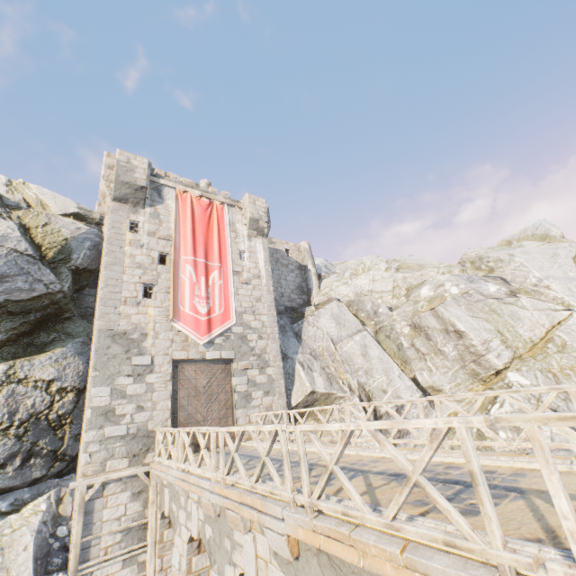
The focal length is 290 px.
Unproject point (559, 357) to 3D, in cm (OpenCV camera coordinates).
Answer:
(1457, 375, 1547)

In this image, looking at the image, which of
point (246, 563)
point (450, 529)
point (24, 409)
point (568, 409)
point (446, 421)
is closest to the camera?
point (446, 421)

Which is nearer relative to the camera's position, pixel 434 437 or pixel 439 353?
pixel 434 437

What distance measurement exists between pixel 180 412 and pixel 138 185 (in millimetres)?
11323

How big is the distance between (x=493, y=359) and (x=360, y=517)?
17.0 meters

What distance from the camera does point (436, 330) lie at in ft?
63.1

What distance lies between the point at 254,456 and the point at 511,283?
811 inches

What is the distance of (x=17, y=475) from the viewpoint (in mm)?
9977

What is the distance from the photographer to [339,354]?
19016 mm

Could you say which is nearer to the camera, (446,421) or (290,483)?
(446,421)

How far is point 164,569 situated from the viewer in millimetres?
9930

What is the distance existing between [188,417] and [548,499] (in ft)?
40.5

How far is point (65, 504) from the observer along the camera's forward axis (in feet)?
35.0

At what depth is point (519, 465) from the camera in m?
5.09

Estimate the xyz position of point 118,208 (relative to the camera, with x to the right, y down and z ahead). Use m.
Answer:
(-8.37, -3.93, 14.20)

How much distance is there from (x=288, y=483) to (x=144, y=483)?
31.0ft

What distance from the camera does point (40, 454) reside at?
10617 mm

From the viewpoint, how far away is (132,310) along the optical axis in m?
12.9

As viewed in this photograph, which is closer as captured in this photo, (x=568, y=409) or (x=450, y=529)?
(x=450, y=529)

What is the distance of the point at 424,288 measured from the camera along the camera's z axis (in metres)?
22.0

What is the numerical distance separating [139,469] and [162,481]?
1.06 metres

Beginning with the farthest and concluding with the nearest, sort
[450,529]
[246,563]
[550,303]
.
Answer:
[550,303] > [246,563] > [450,529]

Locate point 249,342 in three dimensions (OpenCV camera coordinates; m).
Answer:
(-2.09, 2.98, 15.74)
